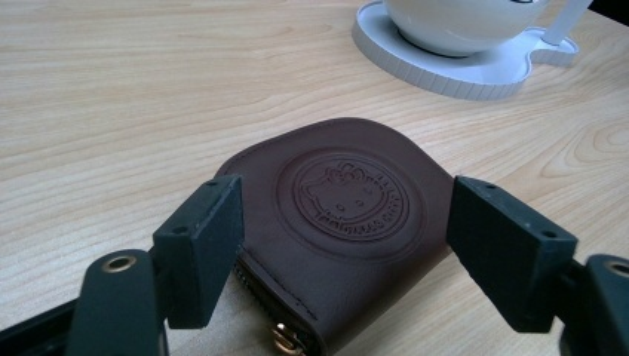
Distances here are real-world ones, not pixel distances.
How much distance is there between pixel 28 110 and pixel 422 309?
0.224 m

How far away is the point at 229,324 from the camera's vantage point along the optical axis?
0.120m

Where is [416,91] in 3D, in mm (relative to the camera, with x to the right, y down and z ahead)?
(81, -70, 258)

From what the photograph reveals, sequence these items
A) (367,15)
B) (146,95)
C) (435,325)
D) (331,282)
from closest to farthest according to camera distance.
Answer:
(331,282)
(435,325)
(146,95)
(367,15)

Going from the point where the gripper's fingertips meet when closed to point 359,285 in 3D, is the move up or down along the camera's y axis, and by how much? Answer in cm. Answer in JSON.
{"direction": "down", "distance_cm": 2.9}

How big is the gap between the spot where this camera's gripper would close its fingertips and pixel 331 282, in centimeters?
2.8

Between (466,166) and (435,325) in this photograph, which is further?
(466,166)

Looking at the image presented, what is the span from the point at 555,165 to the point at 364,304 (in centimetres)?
19.7

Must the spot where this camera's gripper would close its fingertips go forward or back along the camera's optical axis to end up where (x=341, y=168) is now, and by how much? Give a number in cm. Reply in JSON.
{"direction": "forward", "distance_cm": 3.2}

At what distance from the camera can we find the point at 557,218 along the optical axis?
18.7cm

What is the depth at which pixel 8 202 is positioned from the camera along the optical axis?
0.449 feet

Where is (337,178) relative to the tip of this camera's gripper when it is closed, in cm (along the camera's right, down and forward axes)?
(0.0, -0.7, 2.8)

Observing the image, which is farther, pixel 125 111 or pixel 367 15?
pixel 367 15

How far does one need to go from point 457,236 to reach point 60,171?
0.174 metres

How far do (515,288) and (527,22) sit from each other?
254 mm

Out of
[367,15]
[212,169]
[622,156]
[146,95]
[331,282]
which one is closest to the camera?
[331,282]

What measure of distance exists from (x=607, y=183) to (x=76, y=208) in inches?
12.41

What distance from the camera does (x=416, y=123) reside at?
228mm

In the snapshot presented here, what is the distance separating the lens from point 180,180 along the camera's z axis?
0.526 feet

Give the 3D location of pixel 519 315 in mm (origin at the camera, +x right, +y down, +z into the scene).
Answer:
(46, 31, 72)

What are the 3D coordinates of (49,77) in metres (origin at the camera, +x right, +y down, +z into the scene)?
(-0.161, -0.061, 0.194)

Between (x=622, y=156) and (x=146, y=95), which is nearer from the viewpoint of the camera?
(x=146, y=95)

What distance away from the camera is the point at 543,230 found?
0.069 m

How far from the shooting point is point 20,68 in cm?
19.5

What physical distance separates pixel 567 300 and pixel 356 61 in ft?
0.798

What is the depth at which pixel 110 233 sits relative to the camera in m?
0.135

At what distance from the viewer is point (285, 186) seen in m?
0.134
